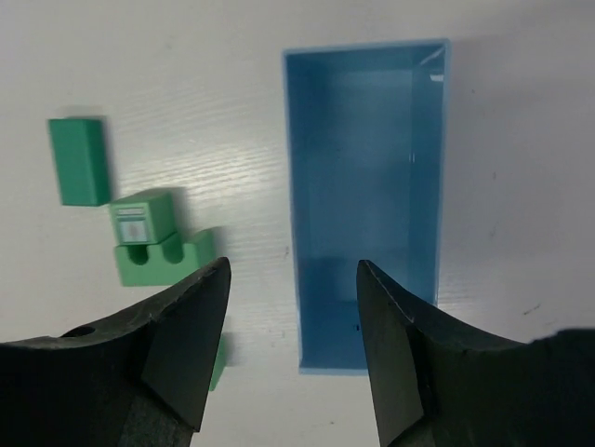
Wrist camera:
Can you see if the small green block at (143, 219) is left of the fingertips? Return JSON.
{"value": true}
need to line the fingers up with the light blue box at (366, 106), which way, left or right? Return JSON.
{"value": "right"}
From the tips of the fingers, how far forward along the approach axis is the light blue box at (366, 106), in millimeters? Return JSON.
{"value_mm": 128}
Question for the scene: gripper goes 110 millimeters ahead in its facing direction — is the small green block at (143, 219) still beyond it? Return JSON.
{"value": false}
